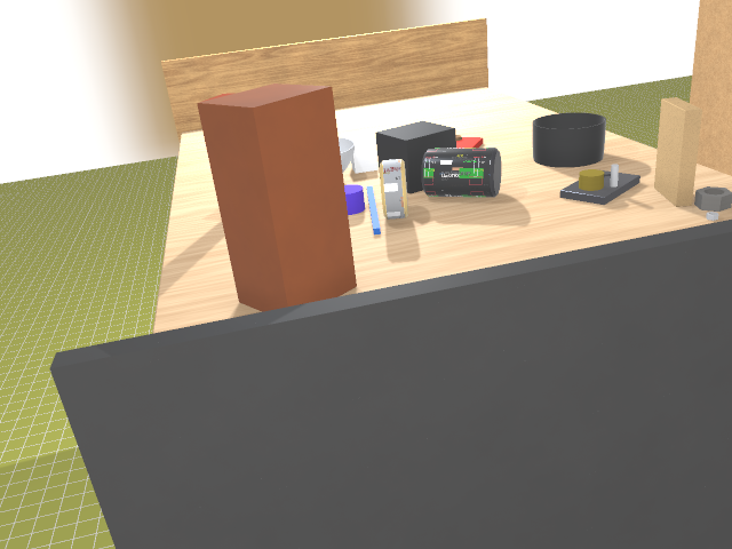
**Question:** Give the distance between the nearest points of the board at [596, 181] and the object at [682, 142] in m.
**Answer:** 0.028 m

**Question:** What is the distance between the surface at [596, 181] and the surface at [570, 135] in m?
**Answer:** 0.159 m

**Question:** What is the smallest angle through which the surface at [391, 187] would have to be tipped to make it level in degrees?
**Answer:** 67°

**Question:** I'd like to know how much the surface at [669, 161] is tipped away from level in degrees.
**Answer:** 90°

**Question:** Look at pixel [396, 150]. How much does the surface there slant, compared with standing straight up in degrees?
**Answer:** 0°

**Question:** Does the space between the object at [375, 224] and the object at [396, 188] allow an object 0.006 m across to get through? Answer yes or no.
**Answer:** yes

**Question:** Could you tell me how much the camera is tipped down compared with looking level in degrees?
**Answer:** 25°

